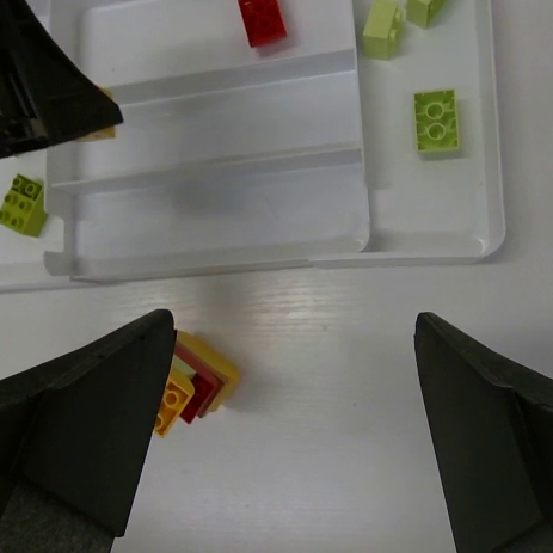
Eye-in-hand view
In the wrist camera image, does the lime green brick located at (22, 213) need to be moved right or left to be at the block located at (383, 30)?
Right

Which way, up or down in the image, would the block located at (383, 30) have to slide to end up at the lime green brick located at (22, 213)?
Down

